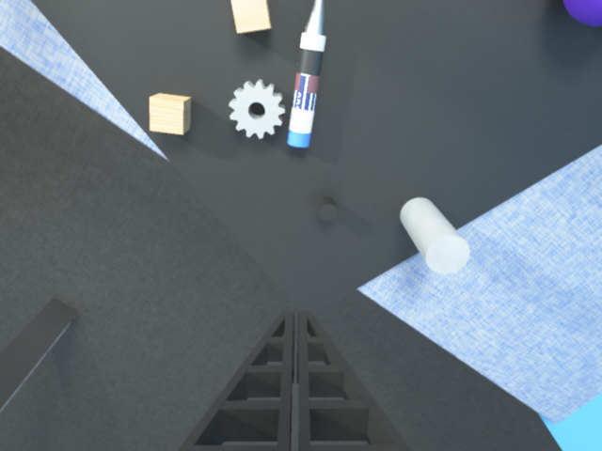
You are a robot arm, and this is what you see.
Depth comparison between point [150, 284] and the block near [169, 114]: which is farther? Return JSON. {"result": "point [150, 284]"}
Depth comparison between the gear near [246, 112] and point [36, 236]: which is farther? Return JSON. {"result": "point [36, 236]"}
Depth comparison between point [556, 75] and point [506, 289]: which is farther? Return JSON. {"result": "point [506, 289]"}
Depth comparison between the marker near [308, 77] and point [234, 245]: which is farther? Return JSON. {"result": "point [234, 245]"}
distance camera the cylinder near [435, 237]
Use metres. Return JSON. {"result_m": 0.319}
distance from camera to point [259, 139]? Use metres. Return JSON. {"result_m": 0.365}
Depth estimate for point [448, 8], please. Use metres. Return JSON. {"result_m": 0.326}
